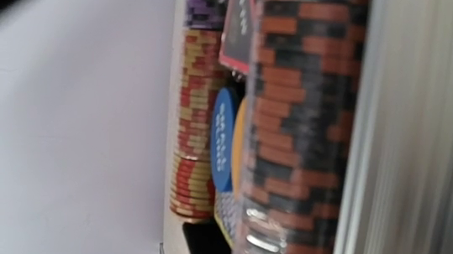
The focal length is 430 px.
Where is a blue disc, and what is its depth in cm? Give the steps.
Pixel: (224, 112)
Opposite edges: (219, 190), (226, 88)
Apparent span = √((226 − 219)² + (190 − 88)²) = 102 px
Physical span ≈ 4.7 cm
Depth = focal length × physical span / apparent span = 430 × 4.7 / 102 = 19.8 cm
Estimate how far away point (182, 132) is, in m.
0.229
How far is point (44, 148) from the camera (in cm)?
70.6
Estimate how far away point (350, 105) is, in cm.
8.3
